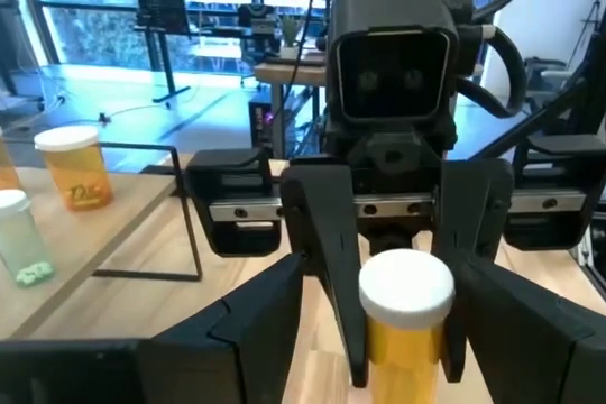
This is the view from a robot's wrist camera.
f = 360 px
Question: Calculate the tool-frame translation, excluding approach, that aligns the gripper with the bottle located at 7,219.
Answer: 21.8 centimeters left, 2.8 centimeters down

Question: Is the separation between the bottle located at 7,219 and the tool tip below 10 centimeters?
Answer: No

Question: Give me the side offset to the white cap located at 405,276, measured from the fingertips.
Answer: 0.6 centimeters right

